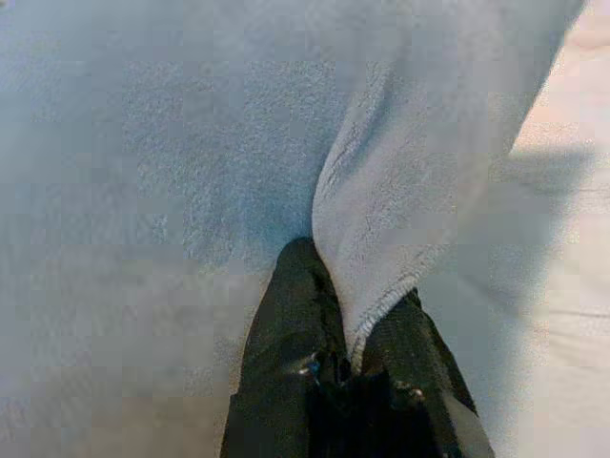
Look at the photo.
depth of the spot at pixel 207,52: 9 centimeters.
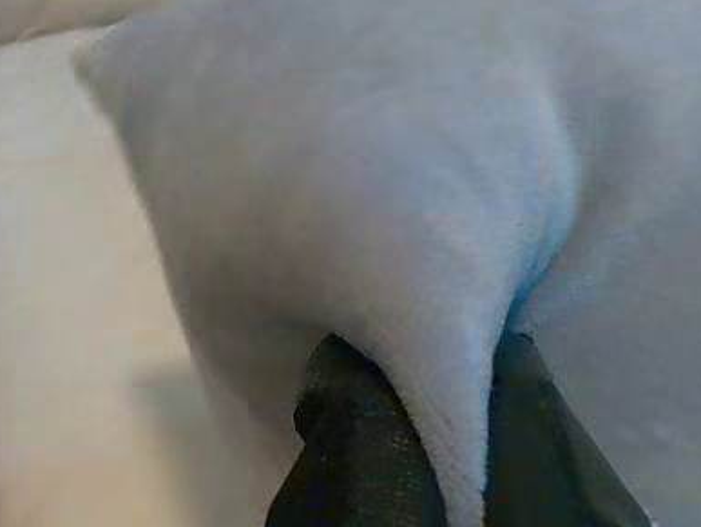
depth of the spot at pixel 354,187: 9 centimeters.
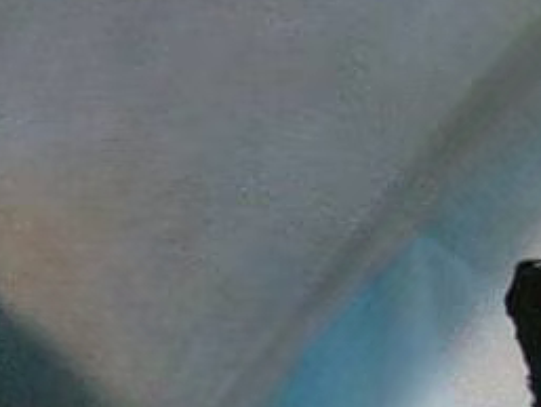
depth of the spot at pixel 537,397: 11 centimeters.
